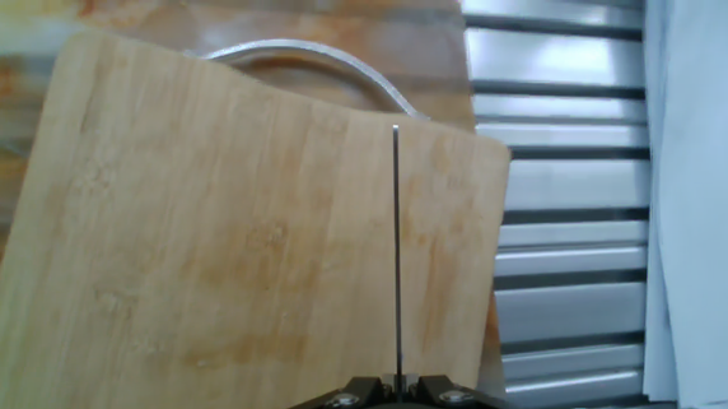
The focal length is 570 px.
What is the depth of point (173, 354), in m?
0.274
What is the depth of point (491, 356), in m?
0.344
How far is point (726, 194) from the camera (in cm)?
39.8
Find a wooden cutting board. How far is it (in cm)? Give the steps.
Location: (196, 273)
Edge pixels: (8, 239), (487, 311)
Apparent size = sqrt((487 - 8)^2 + (311 - 239)^2) = 484 px
Actual size: about 23.5 cm
Distance = focal length * actual size / apparent size = 570 * 23.5 / 484 = 27.7 cm
